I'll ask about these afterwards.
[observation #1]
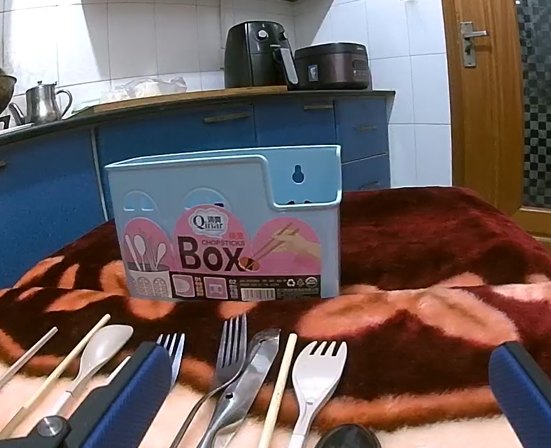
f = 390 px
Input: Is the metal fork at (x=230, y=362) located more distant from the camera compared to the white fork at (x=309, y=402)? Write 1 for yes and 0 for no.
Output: 1
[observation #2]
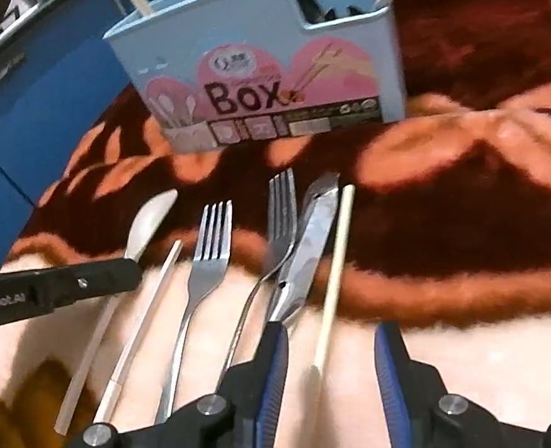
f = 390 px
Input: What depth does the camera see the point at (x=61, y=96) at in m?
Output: roughly 0.642 meters
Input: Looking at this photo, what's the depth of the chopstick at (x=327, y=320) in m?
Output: roughly 0.152 meters
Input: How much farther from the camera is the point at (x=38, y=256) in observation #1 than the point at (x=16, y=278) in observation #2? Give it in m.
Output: 0.557 meters
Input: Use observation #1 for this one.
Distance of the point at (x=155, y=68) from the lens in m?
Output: roughly 1.327 meters
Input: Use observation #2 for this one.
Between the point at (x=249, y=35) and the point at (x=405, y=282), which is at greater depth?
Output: the point at (x=249, y=35)
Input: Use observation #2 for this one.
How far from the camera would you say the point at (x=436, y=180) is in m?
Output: roughly 0.178 meters
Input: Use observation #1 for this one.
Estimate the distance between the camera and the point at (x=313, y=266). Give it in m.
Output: roughly 0.280 meters
